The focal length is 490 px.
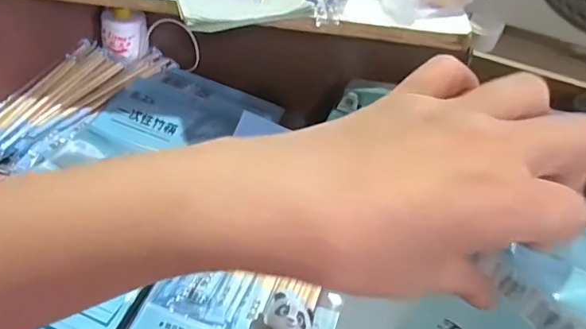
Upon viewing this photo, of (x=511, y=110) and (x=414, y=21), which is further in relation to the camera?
(x=414, y=21)

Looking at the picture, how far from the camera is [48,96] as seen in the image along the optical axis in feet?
2.11

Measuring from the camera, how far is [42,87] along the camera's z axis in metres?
0.65

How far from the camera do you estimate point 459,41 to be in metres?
0.57

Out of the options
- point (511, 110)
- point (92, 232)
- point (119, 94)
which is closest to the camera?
point (92, 232)

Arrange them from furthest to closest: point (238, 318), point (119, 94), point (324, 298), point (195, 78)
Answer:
point (195, 78) → point (119, 94) → point (324, 298) → point (238, 318)

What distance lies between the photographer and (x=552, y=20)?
0.63 m

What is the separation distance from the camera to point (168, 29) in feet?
2.44

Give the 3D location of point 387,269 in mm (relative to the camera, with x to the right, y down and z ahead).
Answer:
(31, 35, 170)

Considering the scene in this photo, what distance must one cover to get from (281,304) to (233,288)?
0.163 feet

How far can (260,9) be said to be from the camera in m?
0.55

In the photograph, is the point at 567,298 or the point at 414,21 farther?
the point at 414,21

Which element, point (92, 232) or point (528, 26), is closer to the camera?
point (92, 232)

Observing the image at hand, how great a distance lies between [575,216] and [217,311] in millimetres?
347

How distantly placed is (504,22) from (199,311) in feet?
1.69

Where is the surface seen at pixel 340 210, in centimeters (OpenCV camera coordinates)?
(1.5, 1.5, 16.4)

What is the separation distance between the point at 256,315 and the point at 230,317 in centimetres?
2.5

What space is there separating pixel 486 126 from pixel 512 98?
0.068 feet

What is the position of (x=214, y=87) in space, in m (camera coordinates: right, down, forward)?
(-0.121, -0.117, 0.737)

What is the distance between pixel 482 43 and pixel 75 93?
0.55m

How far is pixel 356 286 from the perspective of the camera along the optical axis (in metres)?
0.17

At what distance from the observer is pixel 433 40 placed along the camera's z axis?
57.6 centimetres

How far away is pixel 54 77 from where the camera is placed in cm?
66.0
